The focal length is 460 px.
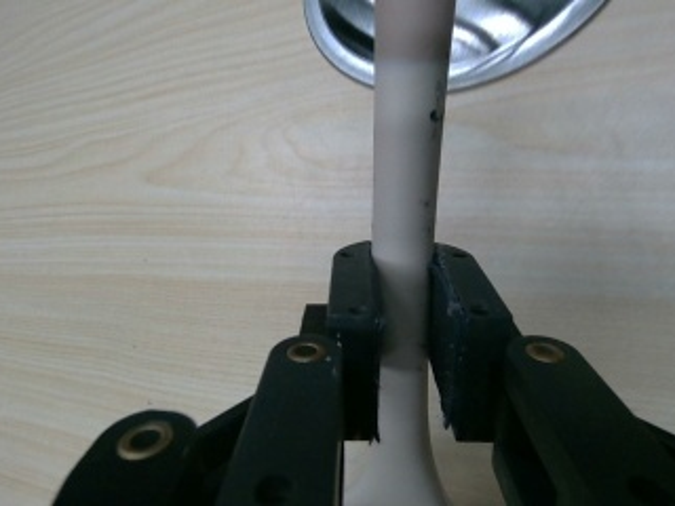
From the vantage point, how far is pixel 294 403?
6.0 centimetres

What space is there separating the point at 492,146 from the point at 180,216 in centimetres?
15.3

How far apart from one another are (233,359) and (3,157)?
24.6cm

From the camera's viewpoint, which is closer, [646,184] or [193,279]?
[646,184]

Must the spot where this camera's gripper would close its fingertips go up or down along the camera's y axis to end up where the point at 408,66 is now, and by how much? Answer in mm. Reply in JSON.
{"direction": "up", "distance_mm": 37}

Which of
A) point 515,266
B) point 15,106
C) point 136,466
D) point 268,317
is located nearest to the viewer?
point 136,466

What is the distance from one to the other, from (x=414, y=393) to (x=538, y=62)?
138 millimetres

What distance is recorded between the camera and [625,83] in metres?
0.154

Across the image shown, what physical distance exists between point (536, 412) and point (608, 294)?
0.105 meters

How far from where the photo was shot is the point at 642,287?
14.0 cm

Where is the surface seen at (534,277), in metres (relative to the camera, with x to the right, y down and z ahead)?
(0.068, 0.008, 0.155)

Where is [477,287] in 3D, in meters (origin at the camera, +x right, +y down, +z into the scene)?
(0.026, 0.006, 0.082)

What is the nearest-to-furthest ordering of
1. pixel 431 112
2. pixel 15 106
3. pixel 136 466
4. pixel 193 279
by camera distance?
pixel 136 466
pixel 431 112
pixel 193 279
pixel 15 106

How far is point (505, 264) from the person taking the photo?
0.526 feet

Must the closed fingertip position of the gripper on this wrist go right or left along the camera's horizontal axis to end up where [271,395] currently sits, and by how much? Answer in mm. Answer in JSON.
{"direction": "left", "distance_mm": 23}

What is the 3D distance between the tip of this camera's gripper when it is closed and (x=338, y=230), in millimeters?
84

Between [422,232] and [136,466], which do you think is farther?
[422,232]

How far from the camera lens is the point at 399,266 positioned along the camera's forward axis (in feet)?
0.297

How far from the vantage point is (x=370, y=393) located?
7.7 cm

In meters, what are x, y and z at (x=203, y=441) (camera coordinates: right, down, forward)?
(-0.018, 0.026, 0.064)

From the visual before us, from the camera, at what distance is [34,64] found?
0.331 m

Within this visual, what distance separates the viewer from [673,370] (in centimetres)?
13.2

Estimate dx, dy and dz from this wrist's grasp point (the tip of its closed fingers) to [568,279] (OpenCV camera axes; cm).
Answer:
(6.3, 0.2, 3.8)

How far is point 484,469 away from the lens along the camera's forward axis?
0.149m

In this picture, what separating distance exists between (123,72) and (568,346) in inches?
11.65

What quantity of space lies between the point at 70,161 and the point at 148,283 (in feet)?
0.366

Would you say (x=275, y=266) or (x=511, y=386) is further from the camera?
(x=275, y=266)
